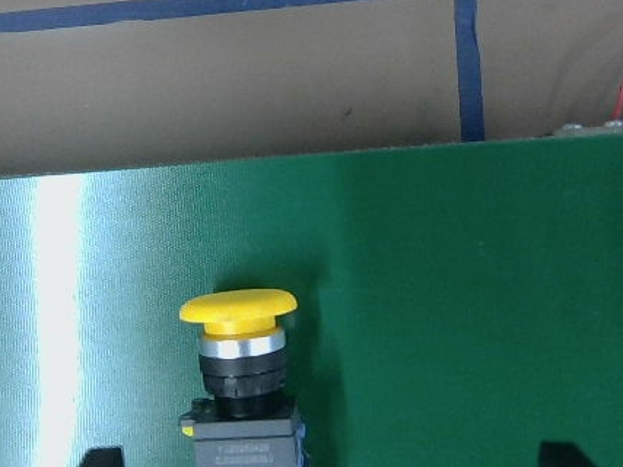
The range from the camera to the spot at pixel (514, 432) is 24 cm.
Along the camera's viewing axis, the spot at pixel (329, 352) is 24 cm out.
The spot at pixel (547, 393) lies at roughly 24 cm from the camera.
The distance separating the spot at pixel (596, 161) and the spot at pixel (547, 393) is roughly 8 cm.
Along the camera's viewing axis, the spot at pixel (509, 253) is 24 cm out.
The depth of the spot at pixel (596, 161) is 24 cm.
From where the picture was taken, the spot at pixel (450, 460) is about 24 cm away.
